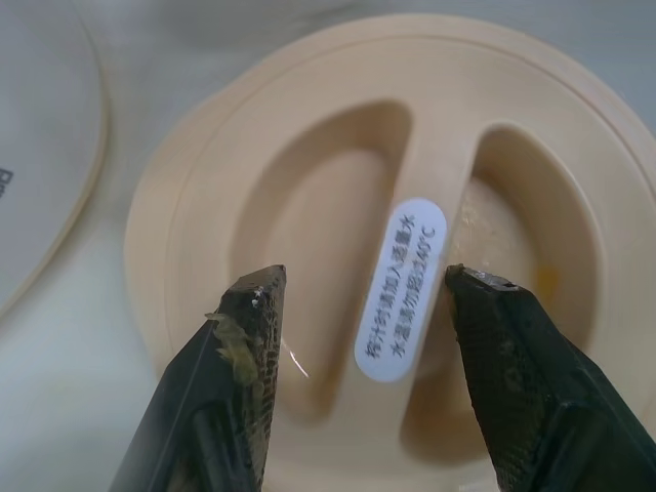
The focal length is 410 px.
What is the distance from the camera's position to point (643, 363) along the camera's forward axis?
3.39 inches

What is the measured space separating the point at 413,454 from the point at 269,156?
0.253 feet

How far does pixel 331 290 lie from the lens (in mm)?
106

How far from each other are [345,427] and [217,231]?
56mm

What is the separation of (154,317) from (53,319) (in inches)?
1.95

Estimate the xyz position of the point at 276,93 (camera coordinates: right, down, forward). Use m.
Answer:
(-0.013, -0.040, 0.104)

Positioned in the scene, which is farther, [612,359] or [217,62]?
[217,62]

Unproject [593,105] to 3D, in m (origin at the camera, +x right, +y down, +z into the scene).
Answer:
(0.063, -0.033, 0.094)

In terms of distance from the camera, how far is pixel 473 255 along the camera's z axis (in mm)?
103

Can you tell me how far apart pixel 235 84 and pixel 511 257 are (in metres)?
0.085

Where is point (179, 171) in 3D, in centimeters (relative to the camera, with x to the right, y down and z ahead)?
(-3.9, -2.0, 10.6)

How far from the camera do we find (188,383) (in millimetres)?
62

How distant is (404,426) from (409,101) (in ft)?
0.247

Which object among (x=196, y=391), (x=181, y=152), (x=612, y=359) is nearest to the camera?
(x=196, y=391)

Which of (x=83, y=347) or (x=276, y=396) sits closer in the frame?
(x=276, y=396)

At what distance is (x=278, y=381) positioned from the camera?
3.92 inches

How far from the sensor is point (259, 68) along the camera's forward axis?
106 millimetres

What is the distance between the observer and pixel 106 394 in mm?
121

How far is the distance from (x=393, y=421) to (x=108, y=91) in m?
0.129

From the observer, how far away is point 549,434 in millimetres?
61

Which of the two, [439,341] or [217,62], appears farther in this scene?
[217,62]

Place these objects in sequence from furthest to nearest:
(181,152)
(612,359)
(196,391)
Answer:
(181,152), (612,359), (196,391)

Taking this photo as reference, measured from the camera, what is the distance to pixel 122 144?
12.8cm
